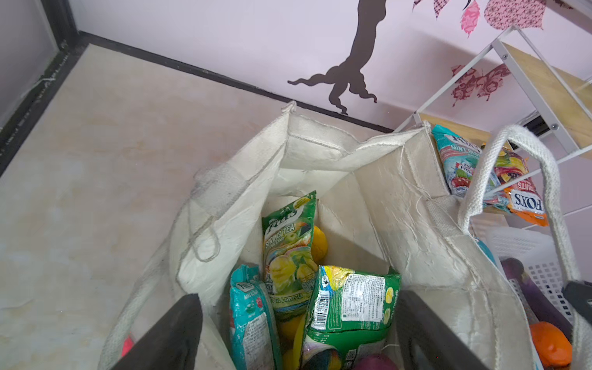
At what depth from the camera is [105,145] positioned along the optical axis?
0.43 m

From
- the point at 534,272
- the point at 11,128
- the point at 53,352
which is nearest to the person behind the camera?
the point at 53,352

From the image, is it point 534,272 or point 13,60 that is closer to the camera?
point 13,60

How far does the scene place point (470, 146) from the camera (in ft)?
1.63

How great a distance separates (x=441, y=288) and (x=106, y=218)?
451mm

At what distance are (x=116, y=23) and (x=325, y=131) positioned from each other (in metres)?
0.54

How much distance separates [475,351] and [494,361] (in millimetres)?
16

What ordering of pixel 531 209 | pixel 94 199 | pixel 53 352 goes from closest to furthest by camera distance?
pixel 53 352, pixel 94 199, pixel 531 209

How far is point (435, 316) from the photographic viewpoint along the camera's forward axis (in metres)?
0.08

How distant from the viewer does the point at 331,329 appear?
29.6 cm

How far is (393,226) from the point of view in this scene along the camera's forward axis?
13.23 inches

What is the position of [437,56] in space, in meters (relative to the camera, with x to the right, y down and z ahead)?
(0.336, -0.286, 0.597)

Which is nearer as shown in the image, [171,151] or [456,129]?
[171,151]

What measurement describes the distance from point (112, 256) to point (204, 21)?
16.87 inches

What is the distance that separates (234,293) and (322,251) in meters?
0.21

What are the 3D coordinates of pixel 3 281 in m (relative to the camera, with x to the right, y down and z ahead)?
(-0.346, 0.105, 0.322)

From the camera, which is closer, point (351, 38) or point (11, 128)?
point (11, 128)

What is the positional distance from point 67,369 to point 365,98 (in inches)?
28.22

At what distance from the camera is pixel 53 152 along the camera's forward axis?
394 millimetres

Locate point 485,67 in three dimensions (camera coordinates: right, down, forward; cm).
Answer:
(47.4, -27.6, 62.8)

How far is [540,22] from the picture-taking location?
528mm

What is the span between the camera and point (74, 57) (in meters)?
0.48

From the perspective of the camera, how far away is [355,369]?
0.30 m
